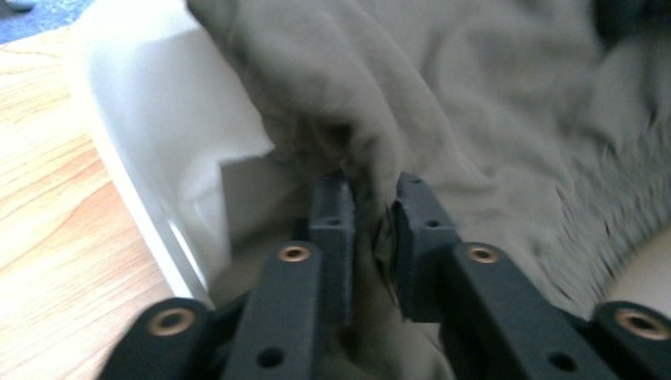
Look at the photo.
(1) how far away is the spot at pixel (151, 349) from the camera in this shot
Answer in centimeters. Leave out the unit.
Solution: 5.1
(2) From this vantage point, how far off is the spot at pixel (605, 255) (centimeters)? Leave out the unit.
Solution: 14.7
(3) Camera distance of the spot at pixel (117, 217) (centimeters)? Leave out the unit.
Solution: 17.0
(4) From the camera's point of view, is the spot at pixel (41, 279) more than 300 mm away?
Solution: Nope.
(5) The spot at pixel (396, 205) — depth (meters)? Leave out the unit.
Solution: 0.086
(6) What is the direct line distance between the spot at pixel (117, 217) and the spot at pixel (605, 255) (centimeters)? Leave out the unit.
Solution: 22.6
